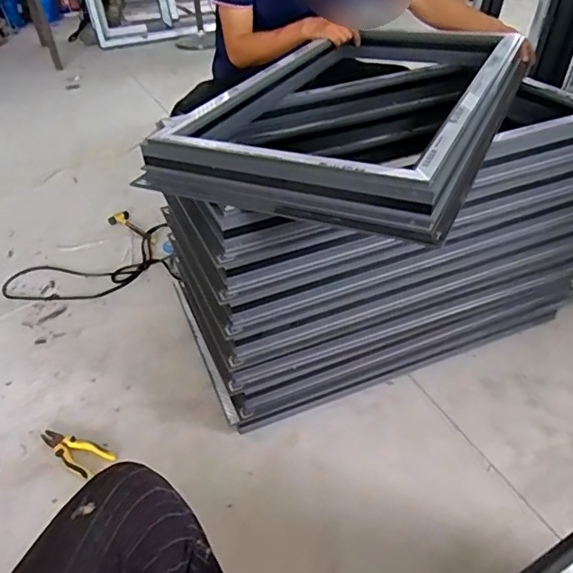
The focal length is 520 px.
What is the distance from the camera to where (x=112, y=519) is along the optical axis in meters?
0.487

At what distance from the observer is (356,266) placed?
1.004 meters

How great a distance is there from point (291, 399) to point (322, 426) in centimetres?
9.3

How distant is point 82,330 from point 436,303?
960 millimetres

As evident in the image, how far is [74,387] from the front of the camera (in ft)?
4.306

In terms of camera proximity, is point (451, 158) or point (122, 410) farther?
point (122, 410)

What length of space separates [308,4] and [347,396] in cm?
107.5

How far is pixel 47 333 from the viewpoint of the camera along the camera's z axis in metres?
1.486

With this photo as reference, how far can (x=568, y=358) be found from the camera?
1.240 metres

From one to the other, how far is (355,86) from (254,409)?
0.843m

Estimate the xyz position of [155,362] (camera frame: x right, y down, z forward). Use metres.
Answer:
(-0.338, 0.197, 1.355)

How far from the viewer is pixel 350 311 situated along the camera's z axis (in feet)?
3.529

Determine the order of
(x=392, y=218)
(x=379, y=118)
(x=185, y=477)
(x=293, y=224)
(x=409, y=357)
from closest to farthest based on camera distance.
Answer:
(x=392, y=218) → (x=293, y=224) → (x=185, y=477) → (x=409, y=357) → (x=379, y=118)

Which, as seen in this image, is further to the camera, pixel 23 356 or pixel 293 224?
pixel 23 356

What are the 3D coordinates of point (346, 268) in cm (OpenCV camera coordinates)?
(11.4, -3.5, 100.0)

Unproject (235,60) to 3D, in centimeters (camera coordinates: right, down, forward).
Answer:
(-15.3, -67.9, 157.9)

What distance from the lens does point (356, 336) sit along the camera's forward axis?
112.8 centimetres

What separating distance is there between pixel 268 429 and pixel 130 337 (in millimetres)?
497

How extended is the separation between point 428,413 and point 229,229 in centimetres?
63.8

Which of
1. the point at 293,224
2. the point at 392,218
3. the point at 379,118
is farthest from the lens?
the point at 379,118

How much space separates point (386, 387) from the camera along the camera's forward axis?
1230 mm

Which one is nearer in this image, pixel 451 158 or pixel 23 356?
pixel 451 158

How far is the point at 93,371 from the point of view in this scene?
4.443 ft
